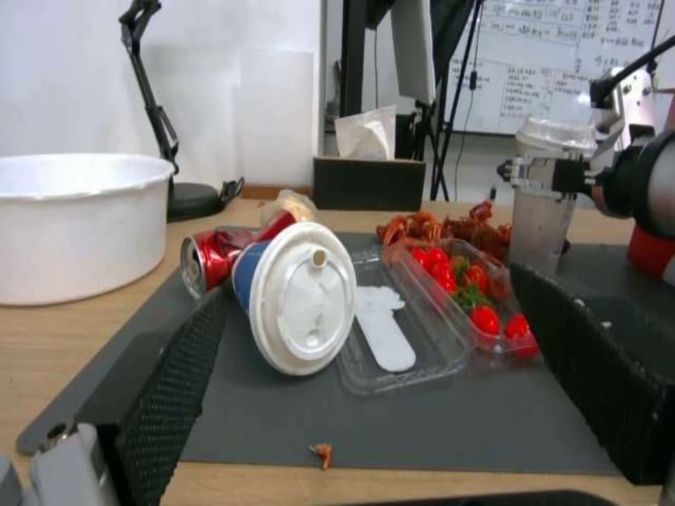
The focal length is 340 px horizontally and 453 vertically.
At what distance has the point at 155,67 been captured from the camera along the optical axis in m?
0.73

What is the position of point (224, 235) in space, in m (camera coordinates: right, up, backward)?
(-0.120, 0.017, -0.373)

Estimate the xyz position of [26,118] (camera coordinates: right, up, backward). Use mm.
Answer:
(-673, 224, -742)

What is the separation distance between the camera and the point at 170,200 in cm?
60.1

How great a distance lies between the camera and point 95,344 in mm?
302

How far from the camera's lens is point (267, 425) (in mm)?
231

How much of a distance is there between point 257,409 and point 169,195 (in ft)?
1.57

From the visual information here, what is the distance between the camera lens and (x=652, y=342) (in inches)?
2.94

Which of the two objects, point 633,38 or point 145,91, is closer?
point 145,91

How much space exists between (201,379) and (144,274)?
1.190ft

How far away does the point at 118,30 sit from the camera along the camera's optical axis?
27.84 inches

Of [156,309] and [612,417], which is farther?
[156,309]

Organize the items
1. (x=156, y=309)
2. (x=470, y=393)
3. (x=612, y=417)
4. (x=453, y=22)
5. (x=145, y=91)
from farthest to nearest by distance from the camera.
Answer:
1. (x=453, y=22)
2. (x=145, y=91)
3. (x=156, y=309)
4. (x=470, y=393)
5. (x=612, y=417)

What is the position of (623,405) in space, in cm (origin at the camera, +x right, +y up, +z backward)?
(6.3, -2.4, -7.4)

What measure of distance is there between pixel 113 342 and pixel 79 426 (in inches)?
11.15

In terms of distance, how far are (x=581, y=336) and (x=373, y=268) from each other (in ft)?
1.13

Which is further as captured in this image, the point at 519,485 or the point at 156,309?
the point at 156,309

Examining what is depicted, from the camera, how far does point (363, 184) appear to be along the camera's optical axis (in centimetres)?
69.2

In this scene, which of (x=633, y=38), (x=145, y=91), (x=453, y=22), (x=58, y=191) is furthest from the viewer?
(x=633, y=38)

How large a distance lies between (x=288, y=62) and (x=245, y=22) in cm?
12.4

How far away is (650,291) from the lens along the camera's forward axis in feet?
1.43

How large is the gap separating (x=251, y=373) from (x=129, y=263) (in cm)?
20.7

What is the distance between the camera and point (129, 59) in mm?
722
